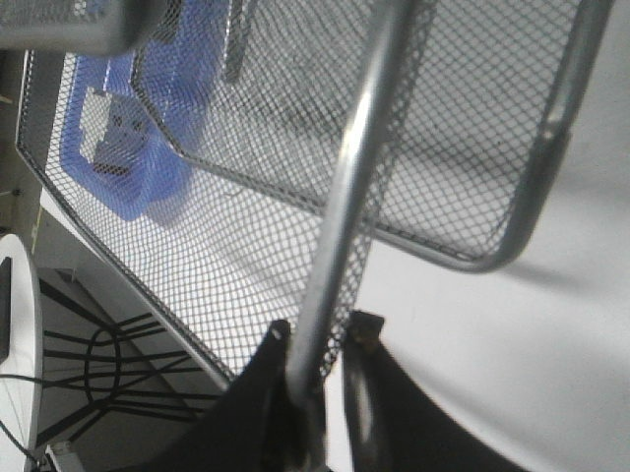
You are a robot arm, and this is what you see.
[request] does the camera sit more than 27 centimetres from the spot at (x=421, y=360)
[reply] No.
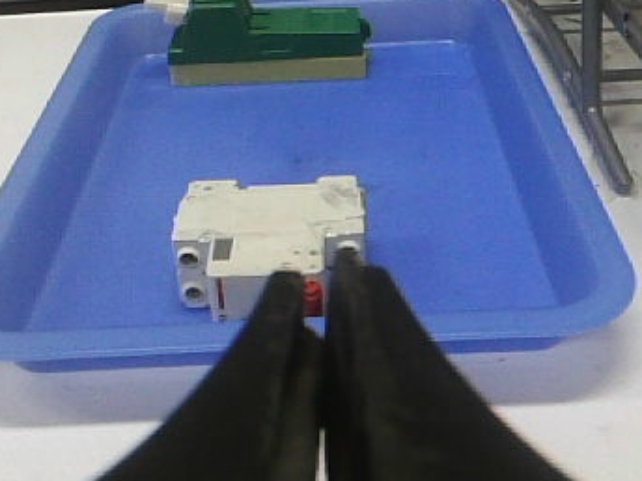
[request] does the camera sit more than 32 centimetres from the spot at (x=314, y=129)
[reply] Yes.
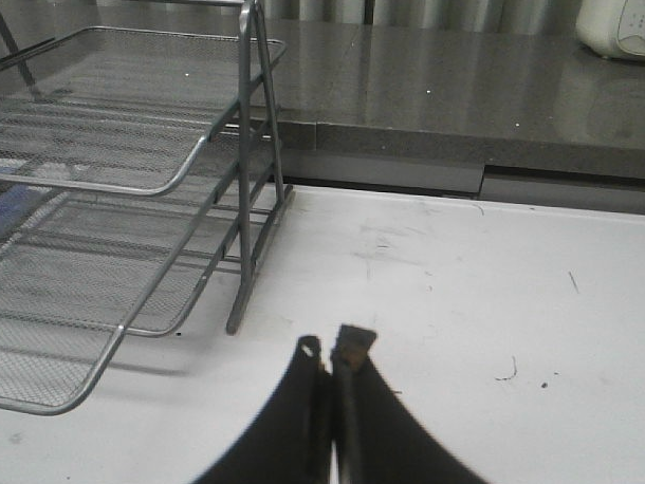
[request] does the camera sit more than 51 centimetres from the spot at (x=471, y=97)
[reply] Yes.
